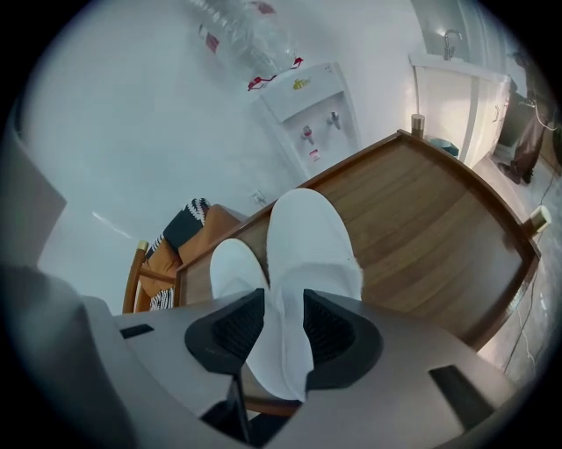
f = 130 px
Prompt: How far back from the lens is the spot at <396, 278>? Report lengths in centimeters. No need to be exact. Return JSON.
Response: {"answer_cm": 11}

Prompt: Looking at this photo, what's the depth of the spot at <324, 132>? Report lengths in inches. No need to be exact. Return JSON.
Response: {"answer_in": 16}

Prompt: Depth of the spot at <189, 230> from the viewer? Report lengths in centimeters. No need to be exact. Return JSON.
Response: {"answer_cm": 82}

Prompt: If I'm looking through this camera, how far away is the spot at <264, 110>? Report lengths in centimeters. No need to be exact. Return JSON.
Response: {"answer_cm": 30}

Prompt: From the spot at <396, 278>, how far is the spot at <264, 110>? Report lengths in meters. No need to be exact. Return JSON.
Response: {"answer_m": 0.46}

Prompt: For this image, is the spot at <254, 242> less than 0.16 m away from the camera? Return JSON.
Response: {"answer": false}

